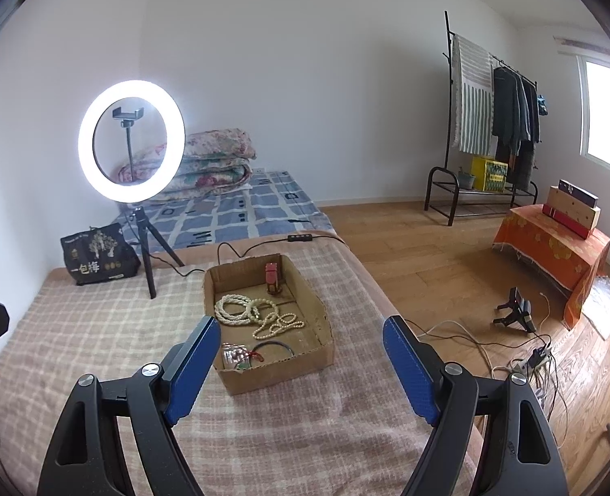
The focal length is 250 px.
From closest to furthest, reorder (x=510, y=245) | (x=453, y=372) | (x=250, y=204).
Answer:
(x=453, y=372) → (x=250, y=204) → (x=510, y=245)

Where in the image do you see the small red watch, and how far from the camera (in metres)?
(272, 278), 0.456 metres

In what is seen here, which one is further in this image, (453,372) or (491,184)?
(491,184)

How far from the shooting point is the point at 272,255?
1.670 feet

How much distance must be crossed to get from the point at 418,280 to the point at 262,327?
2.865 ft

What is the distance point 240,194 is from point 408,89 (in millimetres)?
1549

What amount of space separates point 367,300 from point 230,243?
419 millimetres

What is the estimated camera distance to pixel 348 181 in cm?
184.4

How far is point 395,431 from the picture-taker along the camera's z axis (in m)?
0.232

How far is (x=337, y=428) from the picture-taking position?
0.810 ft

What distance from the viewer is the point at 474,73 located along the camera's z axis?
118.8 cm

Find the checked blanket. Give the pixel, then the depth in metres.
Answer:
(104, 327), 0.376 metres

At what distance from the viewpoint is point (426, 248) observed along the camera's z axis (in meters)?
1.303

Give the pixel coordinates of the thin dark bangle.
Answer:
(272, 347)

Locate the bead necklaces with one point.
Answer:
[254,313]

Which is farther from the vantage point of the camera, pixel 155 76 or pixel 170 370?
pixel 155 76

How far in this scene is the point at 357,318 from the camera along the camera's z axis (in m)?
0.417

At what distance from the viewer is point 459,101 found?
129.2 cm

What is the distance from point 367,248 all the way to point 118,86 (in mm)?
1275

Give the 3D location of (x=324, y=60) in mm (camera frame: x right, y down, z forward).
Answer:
(138, -1289, 1357)

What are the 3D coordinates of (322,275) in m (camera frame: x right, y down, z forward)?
(0.038, 0.060, 0.540)
